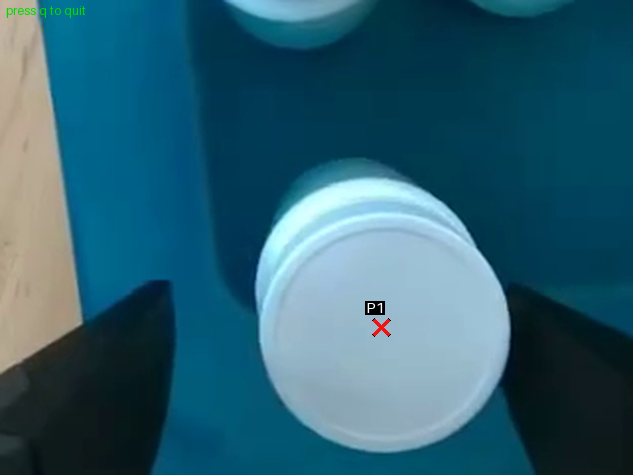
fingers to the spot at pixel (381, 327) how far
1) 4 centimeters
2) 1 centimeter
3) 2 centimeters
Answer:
3)
